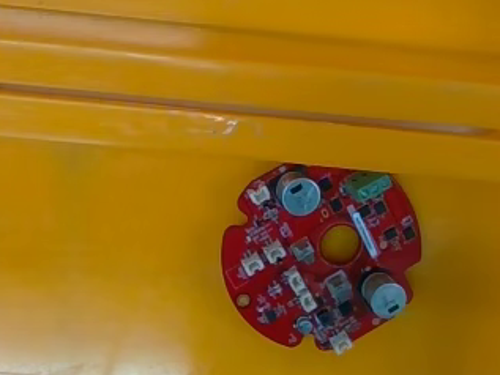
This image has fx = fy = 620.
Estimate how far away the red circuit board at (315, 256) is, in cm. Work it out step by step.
True size ≈ 8.7 cm
Endpoints: (223, 246), (408, 268)
Size in pixels = √((408 − 223)² + (268 − 246)²) = 186 px
Distance = focal length × true size ÷ size in pixels = 620 × 8.7 ÷ 186 = 29.0 cm
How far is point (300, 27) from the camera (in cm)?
26.1
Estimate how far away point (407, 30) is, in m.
0.262
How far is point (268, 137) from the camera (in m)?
0.207
